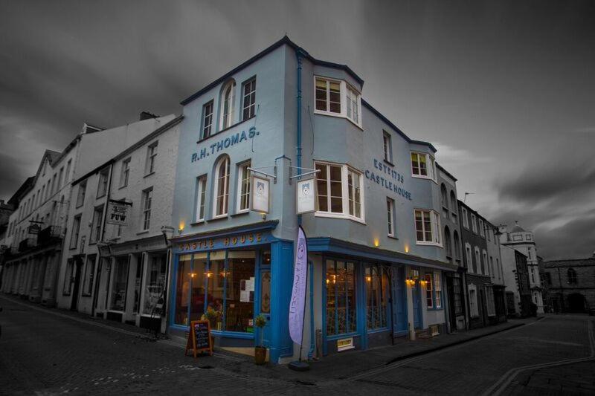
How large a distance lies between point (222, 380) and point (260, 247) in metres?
4.19

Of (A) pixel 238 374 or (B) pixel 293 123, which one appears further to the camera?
(B) pixel 293 123

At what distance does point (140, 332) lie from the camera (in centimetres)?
1409

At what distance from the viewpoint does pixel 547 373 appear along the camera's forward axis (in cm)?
941

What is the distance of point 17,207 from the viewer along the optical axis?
148 ft

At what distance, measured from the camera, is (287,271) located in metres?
10.0

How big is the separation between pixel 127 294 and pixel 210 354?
855 centimetres

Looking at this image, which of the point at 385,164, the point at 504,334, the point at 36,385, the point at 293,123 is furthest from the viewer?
the point at 504,334

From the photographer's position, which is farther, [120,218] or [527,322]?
[527,322]

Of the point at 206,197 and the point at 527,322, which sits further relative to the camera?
the point at 527,322

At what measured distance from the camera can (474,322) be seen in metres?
23.0

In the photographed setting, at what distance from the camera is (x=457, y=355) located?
12.3 metres

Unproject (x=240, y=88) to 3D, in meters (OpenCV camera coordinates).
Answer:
(-2.21, -4.27, 13.25)

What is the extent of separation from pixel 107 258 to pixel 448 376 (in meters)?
18.0

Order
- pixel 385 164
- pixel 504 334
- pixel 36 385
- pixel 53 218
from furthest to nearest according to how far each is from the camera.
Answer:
pixel 53 218, pixel 504 334, pixel 385 164, pixel 36 385

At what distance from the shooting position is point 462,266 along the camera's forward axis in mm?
22500

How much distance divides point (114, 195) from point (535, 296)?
59058mm

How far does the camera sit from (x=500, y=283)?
108 ft

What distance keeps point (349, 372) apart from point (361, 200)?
241 inches

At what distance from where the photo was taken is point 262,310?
10492 millimetres

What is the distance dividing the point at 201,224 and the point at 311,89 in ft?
21.6

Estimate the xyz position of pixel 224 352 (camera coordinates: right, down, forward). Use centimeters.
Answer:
(-227, 485, 1072)

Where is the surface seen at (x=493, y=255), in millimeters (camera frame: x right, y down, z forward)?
(18479, 5400, 32219)
